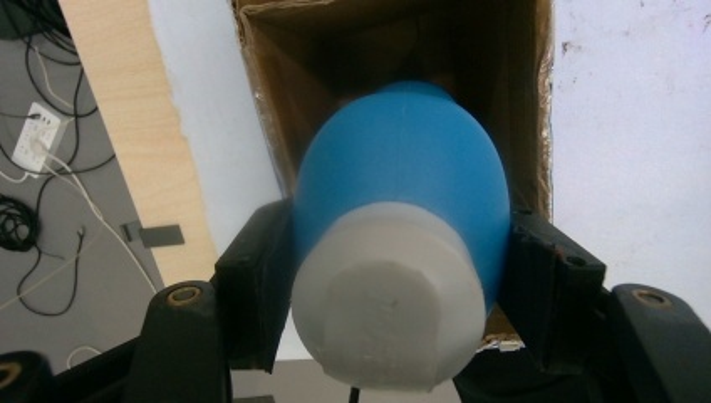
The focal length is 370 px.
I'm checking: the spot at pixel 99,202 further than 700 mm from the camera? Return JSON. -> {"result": true}
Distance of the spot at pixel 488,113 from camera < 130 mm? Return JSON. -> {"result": false}
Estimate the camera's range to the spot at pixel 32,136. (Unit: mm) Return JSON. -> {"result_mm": 1041}
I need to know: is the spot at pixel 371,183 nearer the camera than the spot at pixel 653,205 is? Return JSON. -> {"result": true}
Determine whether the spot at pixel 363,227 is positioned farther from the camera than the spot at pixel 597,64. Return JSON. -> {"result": false}
